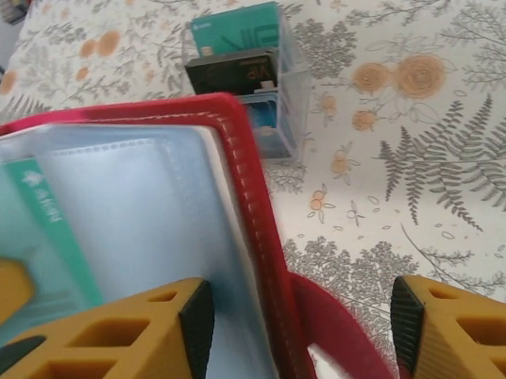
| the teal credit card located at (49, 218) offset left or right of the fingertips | left 8cm |
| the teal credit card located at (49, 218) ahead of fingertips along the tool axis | 3cm |
